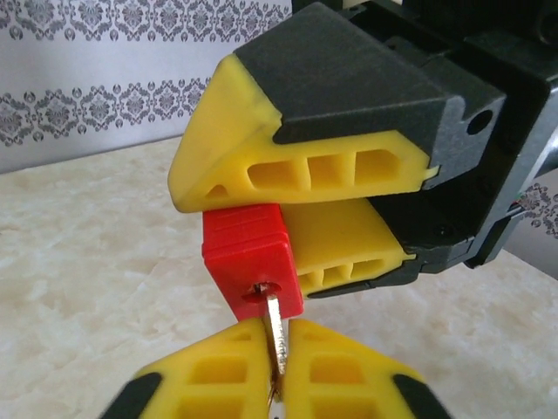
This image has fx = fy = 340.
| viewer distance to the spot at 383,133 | 70 mm |
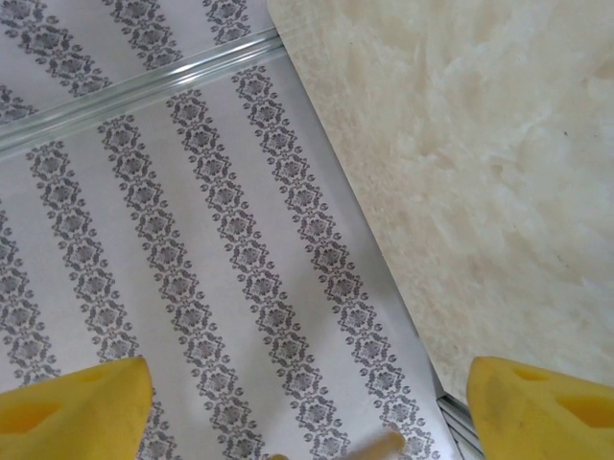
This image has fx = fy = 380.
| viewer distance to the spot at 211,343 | 657 mm |
